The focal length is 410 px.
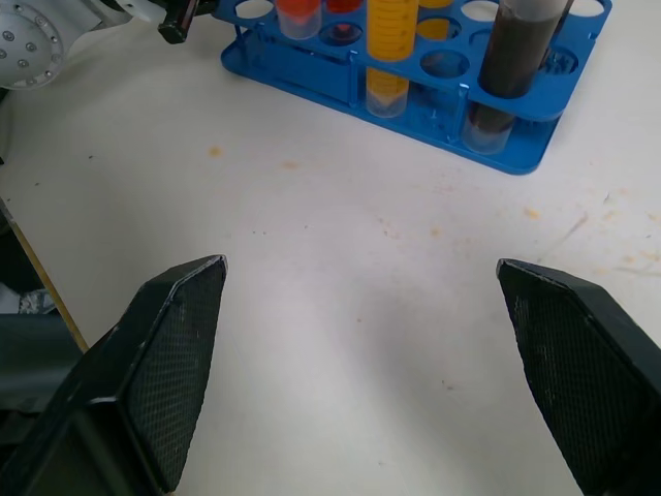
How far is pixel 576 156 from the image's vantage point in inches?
10.24

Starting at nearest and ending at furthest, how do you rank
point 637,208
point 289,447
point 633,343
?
point 633,343 < point 289,447 < point 637,208

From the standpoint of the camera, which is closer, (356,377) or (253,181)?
(356,377)

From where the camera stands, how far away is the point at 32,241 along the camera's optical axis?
248 mm

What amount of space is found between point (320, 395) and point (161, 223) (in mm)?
141

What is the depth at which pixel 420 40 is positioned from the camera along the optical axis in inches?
10.01

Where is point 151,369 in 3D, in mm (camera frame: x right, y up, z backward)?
(-27, -19, -62)

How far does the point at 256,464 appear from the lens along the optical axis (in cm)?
18.4

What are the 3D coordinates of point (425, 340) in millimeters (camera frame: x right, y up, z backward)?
(49, -47, -207)

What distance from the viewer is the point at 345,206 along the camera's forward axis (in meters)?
0.25

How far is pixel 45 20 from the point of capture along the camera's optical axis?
260mm

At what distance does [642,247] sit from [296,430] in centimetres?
20.9

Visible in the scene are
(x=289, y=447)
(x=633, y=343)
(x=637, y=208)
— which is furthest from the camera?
(x=637, y=208)

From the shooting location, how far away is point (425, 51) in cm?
25.0

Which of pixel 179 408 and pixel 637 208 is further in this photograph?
pixel 637 208

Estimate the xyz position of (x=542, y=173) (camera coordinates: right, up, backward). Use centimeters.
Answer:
(13.4, 4.7, -25.5)

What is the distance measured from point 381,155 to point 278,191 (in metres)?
0.07

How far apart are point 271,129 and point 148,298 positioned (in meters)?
0.23

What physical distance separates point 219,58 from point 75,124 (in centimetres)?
12.0

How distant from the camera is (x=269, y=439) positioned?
0.619ft

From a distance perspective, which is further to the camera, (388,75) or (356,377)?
(388,75)

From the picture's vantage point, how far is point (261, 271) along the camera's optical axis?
232 mm

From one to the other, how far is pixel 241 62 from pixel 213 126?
0.06m
